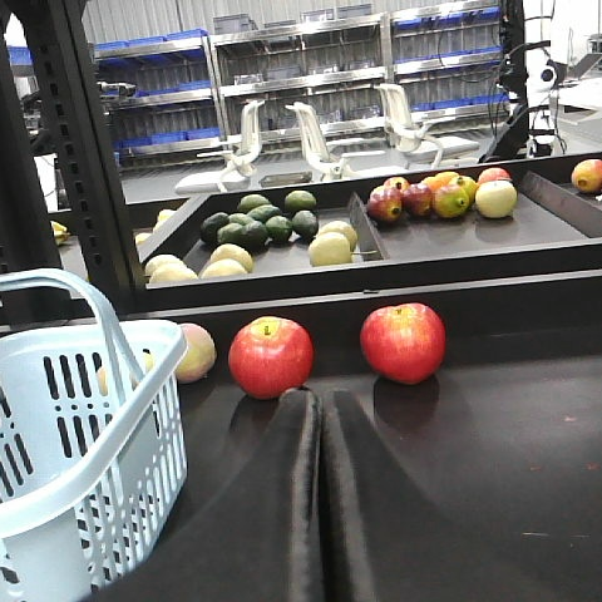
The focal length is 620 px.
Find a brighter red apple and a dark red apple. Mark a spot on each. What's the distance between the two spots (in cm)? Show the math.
Brighter red apple: at (401, 337), depth ≈ 68.2 cm
Dark red apple: at (271, 356), depth ≈ 68.6 cm
Difference across the image ≈ 14.5 cm
Depth difference = 68.6 − 68.2 = 0.4 cm
Straight-line distance = √(difference across the image² + depth difference²) = √(14.5² + 0.4²) = 14.5 cm
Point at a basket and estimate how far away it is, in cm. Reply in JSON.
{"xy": [25, 429], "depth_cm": 60.1}
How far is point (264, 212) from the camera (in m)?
1.425
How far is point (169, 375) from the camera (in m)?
0.509
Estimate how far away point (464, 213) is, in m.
1.392
